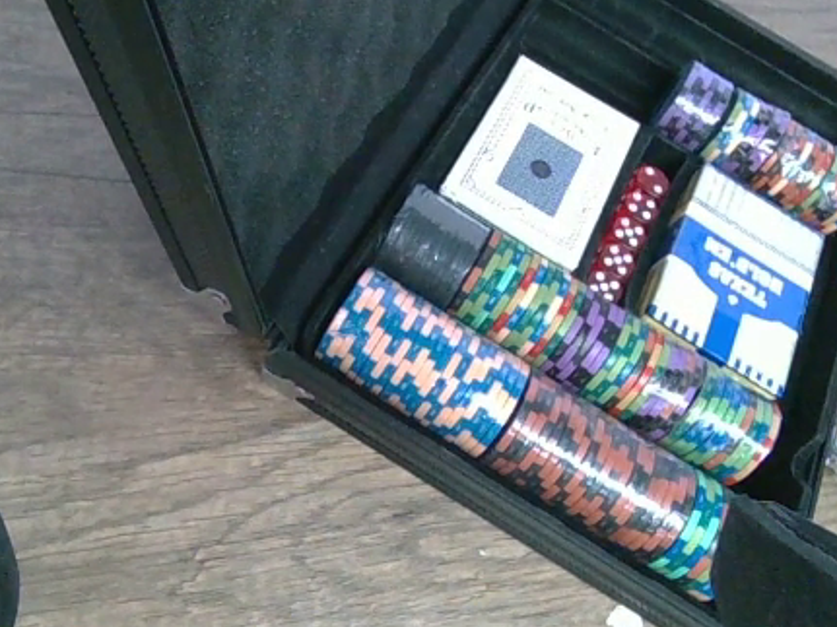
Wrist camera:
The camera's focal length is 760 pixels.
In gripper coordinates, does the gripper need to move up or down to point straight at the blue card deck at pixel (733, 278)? Down.
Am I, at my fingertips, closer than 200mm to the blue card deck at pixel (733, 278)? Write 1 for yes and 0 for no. 0
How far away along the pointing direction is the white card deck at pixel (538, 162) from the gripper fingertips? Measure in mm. Around 247mm.
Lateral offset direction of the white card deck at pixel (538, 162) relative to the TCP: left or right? Right.
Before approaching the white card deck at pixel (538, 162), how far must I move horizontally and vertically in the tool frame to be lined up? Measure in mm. Right by 76mm, then down by 23mm.
